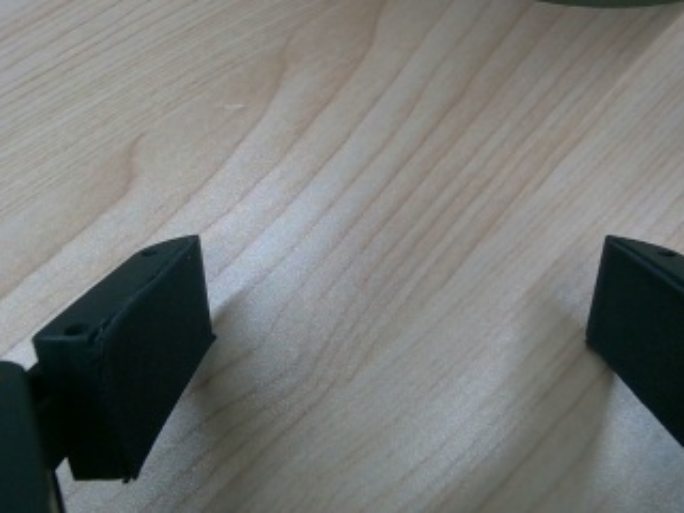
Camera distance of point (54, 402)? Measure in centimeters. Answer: Approximately 6.2 centimeters.
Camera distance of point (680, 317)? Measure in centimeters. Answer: Approximately 6.7 centimeters.
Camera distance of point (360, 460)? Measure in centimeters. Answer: Approximately 9.0 centimeters.
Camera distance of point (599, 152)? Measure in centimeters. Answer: Approximately 11.8 centimeters.
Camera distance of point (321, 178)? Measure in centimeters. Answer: Approximately 11.8 centimeters.
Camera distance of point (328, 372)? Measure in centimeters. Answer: Approximately 9.7 centimeters.
